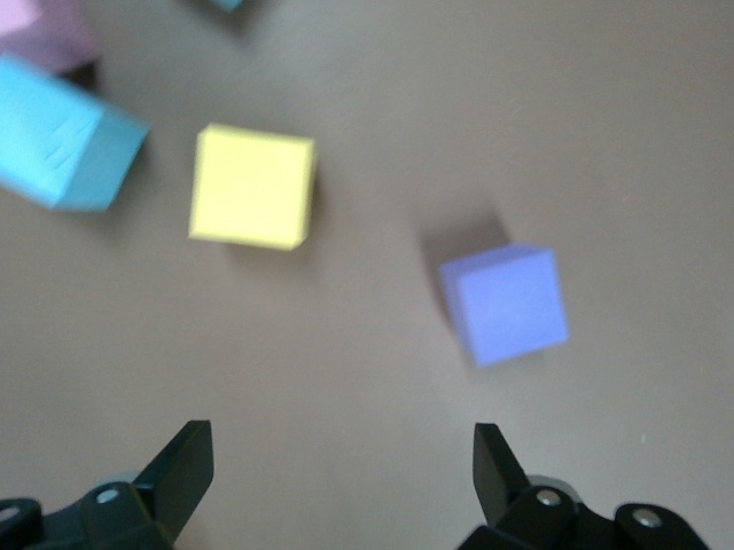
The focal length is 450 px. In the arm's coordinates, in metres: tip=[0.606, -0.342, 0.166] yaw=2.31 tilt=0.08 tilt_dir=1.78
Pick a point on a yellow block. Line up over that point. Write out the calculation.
Yellow block: at (254, 178)
Going straight down, the gripper lands at: (341, 335)
Gap right in the image ≈ -0.047 m
Gap up in the image ≈ 0.109 m
Image right, in the arm's axes = (cos(yaw), sin(yaw)) = (cos(2.31), sin(2.31)) = (-0.674, 0.739)
Image up, in the arm's axes = (-sin(yaw), cos(yaw)) = (-0.739, -0.674)
Move = gap right × image right + gap up × image up = -0.047 × (-0.674, 0.739) + 0.109 × (-0.739, -0.674) = (-0.049, -0.108) m
Target = tip + move = (0.606, -0.342) + (-0.049, -0.108) = (0.557, -0.450) m
Length of the move = √((-0.049)² + (-0.108)²) = 0.119 m
Lined up to begin with (within 0.02 m)? 0.119 ≥ 0.02, so no
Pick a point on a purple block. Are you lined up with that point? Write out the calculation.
Purple block: at (47, 33)
Going straight down, the gripper lands at: (341, 335)
Gap right in the image ≈ -0.163 m
Gap up in the image ≈ 0.195 m
Image right, in the arm's axes = (cos(yaw), sin(yaw)) = (cos(2.31), sin(2.31)) = (-0.674, 0.739)
Image up, in the arm's axes = (-sin(yaw), cos(yaw)) = (-0.739, -0.674)
Move = gap right × image right + gap up × image up = -0.163 × (-0.674, 0.739) + 0.195 × (-0.739, -0.674) = (-0.034, -0.252) m
Target = tip + move = (0.606, -0.342) + (-0.034, -0.252) = (0.572, -0.594) m
Length of the move = √((-0.034)² + (-0.252)²) = 0.254 m
Lined up (within 0.02 m)? 0.254 ≥ 0.02, so no
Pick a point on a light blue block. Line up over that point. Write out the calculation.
Light blue block: at (70, 146)
Going straight down, the gripper lands at: (341, 335)
Gap right in the image ≈ -0.150 m
Gap up in the image ≈ 0.130 m
Image right, in the arm's axes = (cos(yaw), sin(yaw)) = (cos(2.31), sin(2.31)) = (-0.674, 0.739)
Image up, in the arm's axes = (-sin(yaw), cos(yaw)) = (-0.739, -0.674)
Move = gap right × image right + gap up × image up = -0.150 × (-0.674, 0.739) + 0.130 × (-0.739, -0.674) = (0.005, -0.198) m
Target = tip + move = (0.606, -0.342) + (0.005, -0.198) = (0.611, -0.540) m
Length of the move = √(0.005² + (-0.198)²) = 0.198 m
Lined up to begin with (within 0.02 m)? 0.198 ≥ 0.02, so no
